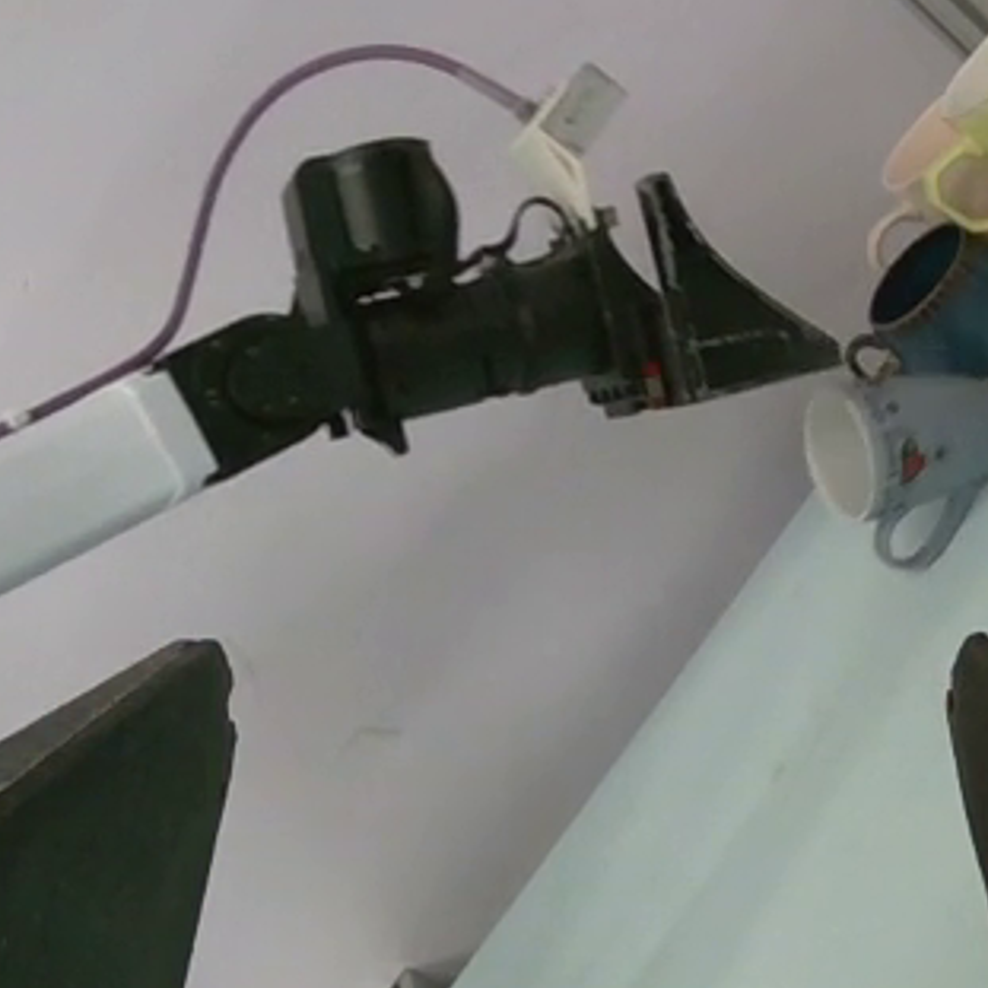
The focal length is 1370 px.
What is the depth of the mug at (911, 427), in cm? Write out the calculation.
Physical span ≈ 8.5 cm
Endpoints: (845, 516), (949, 379)
Span in the image = √((949 - 845)² + (516 - 379)²) = 172 px
Distance = focal length · physical span / span in the image = 1370 · 8.5 / 172 = 67.7 cm
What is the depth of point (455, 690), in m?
0.893
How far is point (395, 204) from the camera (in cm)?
58.6
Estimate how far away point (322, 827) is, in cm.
88.5
